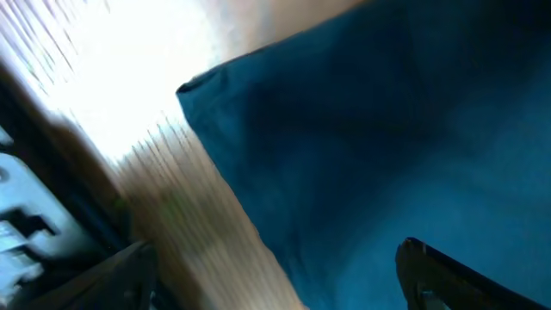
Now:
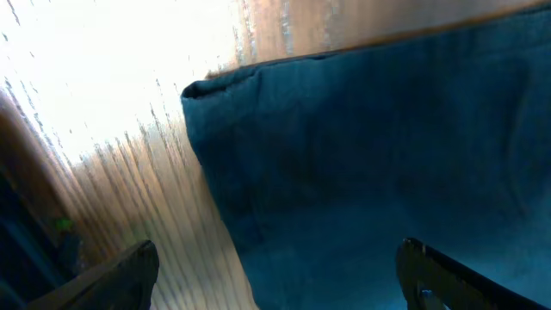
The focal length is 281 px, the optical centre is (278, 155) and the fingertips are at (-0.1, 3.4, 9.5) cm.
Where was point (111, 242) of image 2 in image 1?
[152, 213]
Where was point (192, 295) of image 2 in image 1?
[216, 247]
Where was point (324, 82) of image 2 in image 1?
[268, 67]
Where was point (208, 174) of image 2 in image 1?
[206, 146]
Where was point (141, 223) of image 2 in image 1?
[169, 194]
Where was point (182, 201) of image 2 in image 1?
[194, 172]
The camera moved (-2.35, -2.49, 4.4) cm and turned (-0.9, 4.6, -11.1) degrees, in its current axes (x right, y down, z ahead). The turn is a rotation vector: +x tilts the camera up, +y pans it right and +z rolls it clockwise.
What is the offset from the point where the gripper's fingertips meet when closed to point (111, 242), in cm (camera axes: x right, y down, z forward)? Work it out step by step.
In image 1: (152, 213)
Lens distortion: small
With the camera's turn undone = (152, 213) rotated by (0.9, -4.6, 11.1) degrees = (115, 182)
Disparity in y = 182 - 242 = -60 px
Pixels from centre = 182 - 155 = 27 px
Depth = (focal length * move down - pixels from centre * move ahead) / disparity = (281 * (-2.49) - 27 * 4.4) / (-60) = (-699.69 - 118.8) / (-60) = -818.49 / (-60) = 13.6 cm
Right of the camera = (x - centre x) * depth / focal length = (111 - 278) * 13.6 / 281 = -8.1 cm
Down from the camera = (y - centre y) * depth / focal length = (242 - 155) * 13.6 / 281 = 4.2 cm
Offset = (right, down, depth) - fingertips = (-8.1, 4.2, 13.6) - (-0.1, 3.4, 9.5) = (-8.0, 0.8, 4.1) cm
Would the fingertips close on that exact spot? no
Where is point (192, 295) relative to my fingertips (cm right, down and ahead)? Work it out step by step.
In image 1: (216, 247)
Lens distortion: small
With the camera's turn undone = (216, 247) rotated by (0.9, -4.6, 11.1) degrees = (176, 228)
Disparity in y = 228 - 295 = -67 px
Pixels from centre = 228 - 155 = 73 px
Depth = (focal length * move down - pixels from centre * move ahead) / disparity = (281 * (-2.49) - 73 * 4.4) / (-67) = (-699.69 - 321.2) / (-67) = -1020.89 / (-67) = 15.2 cm
Right of the camera = (x - centre x) * depth / focal length = (192 - 278) * 15.2 / 281 = -4.7 cm
Down from the camera = (y - centre y) * depth / focal length = (295 - 155) * 15.2 / 281 = 7.6 cm
Offset = (right, down, depth) - fingertips = (-4.7, 7.6, 15.2) - (-0.1, 3.4, 9.5) = (-4.6, 4.2, 5.7) cm
Would the fingertips close on that exact spot? no
